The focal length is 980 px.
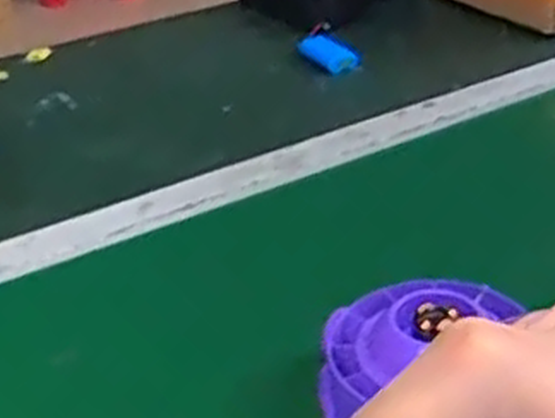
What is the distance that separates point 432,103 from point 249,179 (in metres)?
0.204

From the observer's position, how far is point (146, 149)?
96.9 centimetres

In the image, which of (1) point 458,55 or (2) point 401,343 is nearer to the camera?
(2) point 401,343

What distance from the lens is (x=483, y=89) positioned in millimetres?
968

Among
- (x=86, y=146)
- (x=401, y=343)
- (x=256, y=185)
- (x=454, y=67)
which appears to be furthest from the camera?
(x=454, y=67)

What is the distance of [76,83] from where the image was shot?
3.454 ft

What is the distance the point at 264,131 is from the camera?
3.277ft

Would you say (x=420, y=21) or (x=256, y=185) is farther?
(x=420, y=21)

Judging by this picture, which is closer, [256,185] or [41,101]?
[256,185]

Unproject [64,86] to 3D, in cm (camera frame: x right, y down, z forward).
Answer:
(-22.6, -13.0, 104.5)

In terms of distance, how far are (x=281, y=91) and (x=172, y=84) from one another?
114 millimetres

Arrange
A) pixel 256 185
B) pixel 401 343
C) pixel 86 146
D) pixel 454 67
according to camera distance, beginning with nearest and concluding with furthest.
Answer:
pixel 401 343, pixel 256 185, pixel 86 146, pixel 454 67

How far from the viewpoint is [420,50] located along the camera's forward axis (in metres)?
1.126

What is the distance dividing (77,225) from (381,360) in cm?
33.5

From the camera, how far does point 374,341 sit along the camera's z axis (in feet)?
1.909

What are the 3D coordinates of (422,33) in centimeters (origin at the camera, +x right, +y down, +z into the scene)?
(17.0, -20.6, 113.1)

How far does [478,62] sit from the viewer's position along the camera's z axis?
1.092 m

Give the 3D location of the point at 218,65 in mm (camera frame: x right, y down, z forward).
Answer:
(-62, -150, 1021)

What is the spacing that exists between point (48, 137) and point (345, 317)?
457 millimetres

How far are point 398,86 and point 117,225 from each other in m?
0.425

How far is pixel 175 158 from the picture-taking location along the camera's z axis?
975mm

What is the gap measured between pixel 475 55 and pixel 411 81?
0.256 feet

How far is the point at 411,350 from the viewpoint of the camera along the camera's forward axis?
565mm
